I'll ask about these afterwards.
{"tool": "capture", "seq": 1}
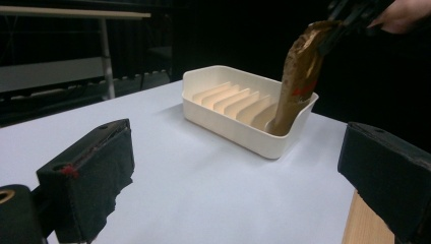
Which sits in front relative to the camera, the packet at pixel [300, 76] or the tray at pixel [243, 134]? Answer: the packet
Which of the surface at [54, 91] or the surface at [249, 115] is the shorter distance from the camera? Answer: the surface at [249, 115]
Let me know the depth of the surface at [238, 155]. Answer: 1.2 ft
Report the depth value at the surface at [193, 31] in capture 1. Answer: 4.8 ft
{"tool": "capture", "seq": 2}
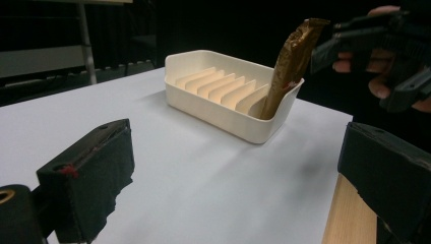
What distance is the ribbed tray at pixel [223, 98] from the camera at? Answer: 1.2 ft
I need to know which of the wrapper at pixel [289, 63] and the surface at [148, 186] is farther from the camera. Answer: the wrapper at pixel [289, 63]
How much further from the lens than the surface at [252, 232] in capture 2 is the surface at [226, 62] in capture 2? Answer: 0.8 ft
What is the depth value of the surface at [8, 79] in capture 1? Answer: 4.4 ft
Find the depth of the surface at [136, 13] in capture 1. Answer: 4.0 ft
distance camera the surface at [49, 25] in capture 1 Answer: 5.1 ft
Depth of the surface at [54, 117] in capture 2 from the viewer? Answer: 1.2 ft
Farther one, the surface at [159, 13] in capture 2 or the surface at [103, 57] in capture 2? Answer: the surface at [103, 57] in capture 2
